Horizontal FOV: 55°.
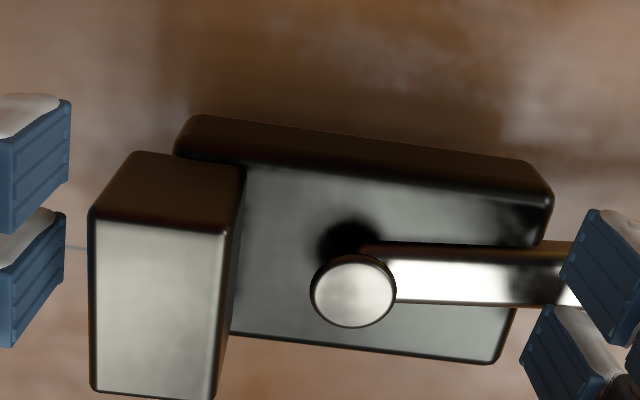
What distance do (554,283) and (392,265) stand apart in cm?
4.3

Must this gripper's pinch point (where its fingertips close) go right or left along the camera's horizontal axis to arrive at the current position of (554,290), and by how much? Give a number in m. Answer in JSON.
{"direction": "right", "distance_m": 0.062}

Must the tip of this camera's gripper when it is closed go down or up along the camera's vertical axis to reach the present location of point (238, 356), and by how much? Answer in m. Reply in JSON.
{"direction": "down", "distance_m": 0.047}

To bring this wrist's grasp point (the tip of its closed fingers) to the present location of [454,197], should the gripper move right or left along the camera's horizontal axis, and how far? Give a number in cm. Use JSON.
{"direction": "right", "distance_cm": 3.4}

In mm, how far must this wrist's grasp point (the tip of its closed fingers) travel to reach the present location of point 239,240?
20

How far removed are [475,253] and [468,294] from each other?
0.01 m

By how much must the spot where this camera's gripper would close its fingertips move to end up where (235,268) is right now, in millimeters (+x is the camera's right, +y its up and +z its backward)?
(-21, -6, -3)

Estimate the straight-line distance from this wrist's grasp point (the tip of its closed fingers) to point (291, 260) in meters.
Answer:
0.02

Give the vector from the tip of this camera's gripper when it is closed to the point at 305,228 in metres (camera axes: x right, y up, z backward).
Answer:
(-0.004, 0.003, -0.009)

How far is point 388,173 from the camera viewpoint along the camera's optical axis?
15.3 cm

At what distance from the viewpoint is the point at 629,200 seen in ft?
0.65

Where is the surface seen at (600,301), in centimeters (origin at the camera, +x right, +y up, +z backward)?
(6.1, -2.2, -13.4)

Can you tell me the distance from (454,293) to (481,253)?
0.01 m

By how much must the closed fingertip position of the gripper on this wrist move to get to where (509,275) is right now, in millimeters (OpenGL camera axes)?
(49, -9, -10)

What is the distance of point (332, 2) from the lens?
0.562 ft

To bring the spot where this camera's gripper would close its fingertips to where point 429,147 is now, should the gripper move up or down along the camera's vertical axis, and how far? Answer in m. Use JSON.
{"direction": "up", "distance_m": 0.025}

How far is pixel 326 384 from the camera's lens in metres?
0.23

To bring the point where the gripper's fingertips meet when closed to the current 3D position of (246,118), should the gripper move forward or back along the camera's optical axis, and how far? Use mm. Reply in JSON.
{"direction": "forward", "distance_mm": 37}

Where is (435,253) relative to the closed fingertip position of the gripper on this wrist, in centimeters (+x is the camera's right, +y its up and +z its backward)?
(3.0, -0.3, -0.8)

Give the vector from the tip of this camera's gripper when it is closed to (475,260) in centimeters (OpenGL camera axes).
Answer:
(4.0, -0.5, -0.8)
